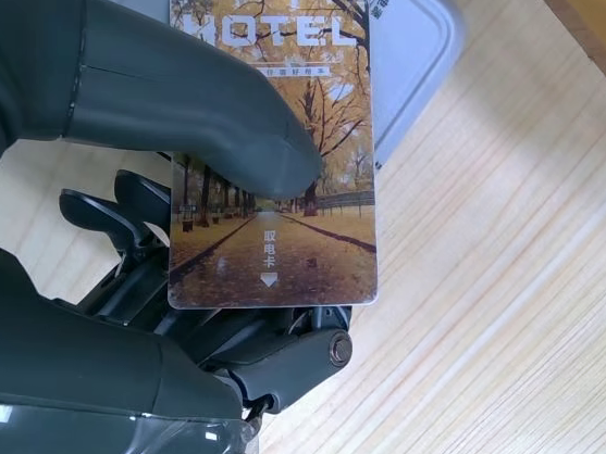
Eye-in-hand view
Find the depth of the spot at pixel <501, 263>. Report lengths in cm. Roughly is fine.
approx. 21 centimetres
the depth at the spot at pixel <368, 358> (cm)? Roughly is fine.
approx. 21 centimetres
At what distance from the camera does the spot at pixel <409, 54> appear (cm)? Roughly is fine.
approx. 15 centimetres
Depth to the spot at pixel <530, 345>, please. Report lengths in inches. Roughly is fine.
approx. 9 inches
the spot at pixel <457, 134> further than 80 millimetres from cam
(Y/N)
Y
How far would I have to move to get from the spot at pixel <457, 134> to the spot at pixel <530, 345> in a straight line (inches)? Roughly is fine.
approx. 4 inches
